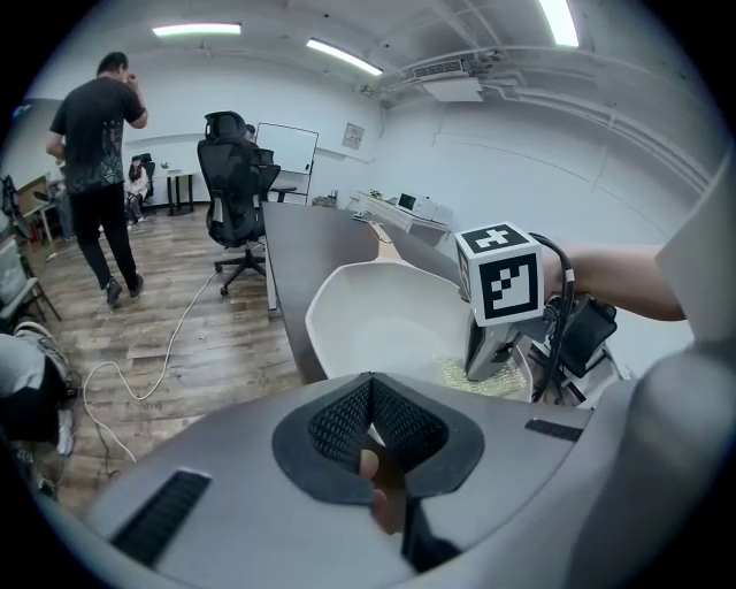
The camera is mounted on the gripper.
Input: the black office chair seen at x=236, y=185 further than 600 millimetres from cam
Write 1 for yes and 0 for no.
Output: 1
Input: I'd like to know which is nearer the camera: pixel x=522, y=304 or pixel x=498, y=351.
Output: Pixel x=522, y=304, by the look of it.
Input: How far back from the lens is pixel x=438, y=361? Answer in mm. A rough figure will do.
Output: It's about 272 millimetres away.
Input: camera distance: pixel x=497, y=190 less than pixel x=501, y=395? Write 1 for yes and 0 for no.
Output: 0
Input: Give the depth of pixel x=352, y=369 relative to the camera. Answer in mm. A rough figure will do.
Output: Around 225 millimetres.
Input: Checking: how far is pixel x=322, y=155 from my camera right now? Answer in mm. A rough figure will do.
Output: Somewhere near 3461 millimetres.
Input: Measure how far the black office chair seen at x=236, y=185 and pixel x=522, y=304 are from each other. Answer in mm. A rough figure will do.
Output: Looks like 1361 millimetres.
